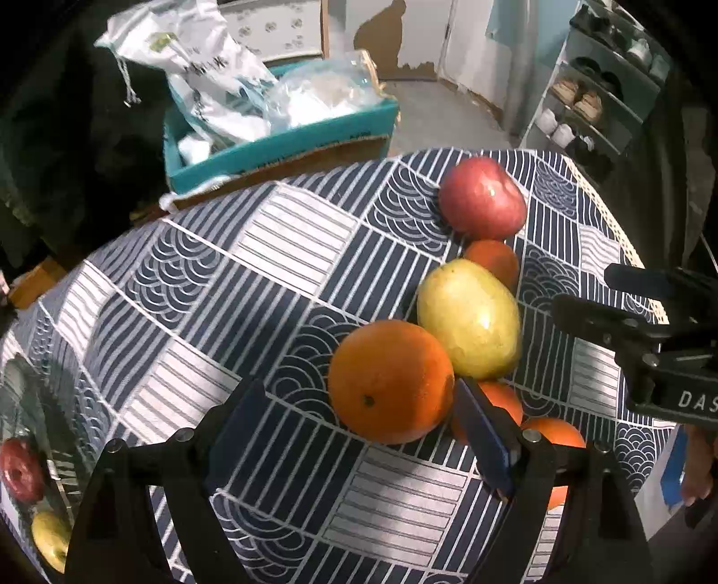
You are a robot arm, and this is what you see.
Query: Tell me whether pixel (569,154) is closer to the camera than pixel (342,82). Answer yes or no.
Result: No
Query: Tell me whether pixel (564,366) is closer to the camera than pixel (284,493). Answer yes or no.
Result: No
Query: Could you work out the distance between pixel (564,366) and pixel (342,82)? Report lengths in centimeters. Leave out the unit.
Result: 45.6
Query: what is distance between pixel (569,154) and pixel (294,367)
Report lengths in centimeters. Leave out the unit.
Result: 111.1
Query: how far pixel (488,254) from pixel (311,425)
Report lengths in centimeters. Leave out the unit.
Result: 16.4
